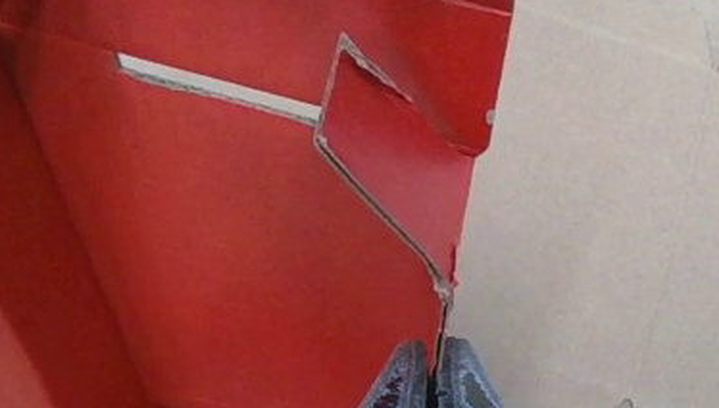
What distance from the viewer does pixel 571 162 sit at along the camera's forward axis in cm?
25.7

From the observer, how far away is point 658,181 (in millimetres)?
252

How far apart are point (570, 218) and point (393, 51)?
129 millimetres

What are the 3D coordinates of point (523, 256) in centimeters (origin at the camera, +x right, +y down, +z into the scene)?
(4.9, 1.6, 24.2)

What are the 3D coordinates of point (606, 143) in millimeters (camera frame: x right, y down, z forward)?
(79, -19, 260)

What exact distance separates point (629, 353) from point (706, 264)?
0.125ft

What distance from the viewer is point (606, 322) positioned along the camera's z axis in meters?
0.230

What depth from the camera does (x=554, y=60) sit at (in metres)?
0.278

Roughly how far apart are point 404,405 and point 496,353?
0.409ft

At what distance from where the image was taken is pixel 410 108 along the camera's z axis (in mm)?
144

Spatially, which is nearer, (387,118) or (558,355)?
(387,118)

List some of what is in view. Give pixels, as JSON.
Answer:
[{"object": "red floor", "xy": [200, 220]}]

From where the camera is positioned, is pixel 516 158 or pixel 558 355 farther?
pixel 516 158

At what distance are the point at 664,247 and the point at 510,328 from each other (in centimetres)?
5.4

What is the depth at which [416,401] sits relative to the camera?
0.363ft

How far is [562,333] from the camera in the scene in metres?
0.229

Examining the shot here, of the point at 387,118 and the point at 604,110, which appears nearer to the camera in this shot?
the point at 387,118

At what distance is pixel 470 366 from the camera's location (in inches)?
4.92
